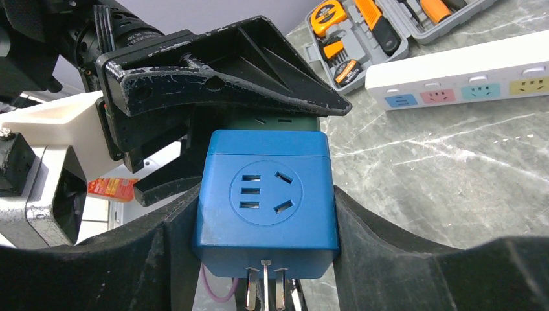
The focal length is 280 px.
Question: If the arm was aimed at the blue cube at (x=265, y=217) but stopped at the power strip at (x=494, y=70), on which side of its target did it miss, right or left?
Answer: right

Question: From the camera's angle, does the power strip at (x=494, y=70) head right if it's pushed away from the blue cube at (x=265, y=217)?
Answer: yes

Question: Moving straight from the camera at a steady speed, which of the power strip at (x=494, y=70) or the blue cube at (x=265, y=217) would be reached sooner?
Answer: the blue cube

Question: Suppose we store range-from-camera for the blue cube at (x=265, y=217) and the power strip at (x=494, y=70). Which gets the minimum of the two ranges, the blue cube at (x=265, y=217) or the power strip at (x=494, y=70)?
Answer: the blue cube

